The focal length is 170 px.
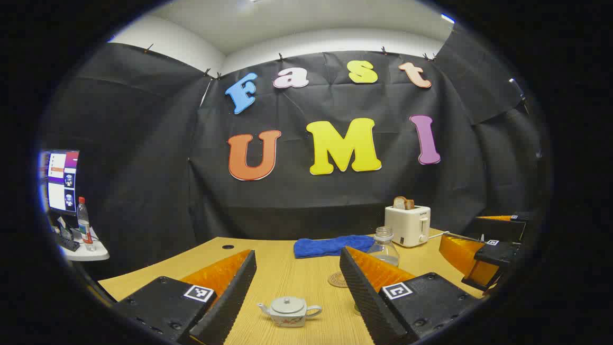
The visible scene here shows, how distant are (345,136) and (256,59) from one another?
1133mm

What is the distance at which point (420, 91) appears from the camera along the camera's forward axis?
2.510ft

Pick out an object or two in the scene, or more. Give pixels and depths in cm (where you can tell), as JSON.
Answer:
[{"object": "blue towel", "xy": [330, 246], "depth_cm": 58.5}, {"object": "white toaster", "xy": [408, 225], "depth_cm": 49.1}, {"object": "small white teapot", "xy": [288, 311]}, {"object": "round coaster", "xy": [337, 280], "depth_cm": 35.2}, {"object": "clear water bottle", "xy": [384, 246]}, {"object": "wooden table", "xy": [285, 273], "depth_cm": 41.3}]

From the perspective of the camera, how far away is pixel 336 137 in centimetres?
83.2

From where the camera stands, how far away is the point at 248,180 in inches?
33.51

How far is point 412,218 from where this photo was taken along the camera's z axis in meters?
0.49

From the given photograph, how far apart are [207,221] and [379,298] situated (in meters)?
1.04

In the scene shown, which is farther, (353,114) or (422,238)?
(353,114)

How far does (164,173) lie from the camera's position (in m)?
0.71

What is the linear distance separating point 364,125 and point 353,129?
71mm

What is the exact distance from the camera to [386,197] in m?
0.73

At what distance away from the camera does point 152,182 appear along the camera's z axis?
0.62 meters

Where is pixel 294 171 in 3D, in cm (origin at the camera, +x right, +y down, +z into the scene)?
(-5.7, -0.5, 82.7)

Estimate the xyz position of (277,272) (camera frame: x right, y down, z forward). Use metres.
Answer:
(-0.080, 0.337, 0.416)

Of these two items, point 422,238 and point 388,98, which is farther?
point 388,98

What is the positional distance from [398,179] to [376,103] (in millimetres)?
487

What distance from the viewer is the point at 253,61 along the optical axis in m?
1.11

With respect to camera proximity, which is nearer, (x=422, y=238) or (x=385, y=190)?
(x=422, y=238)
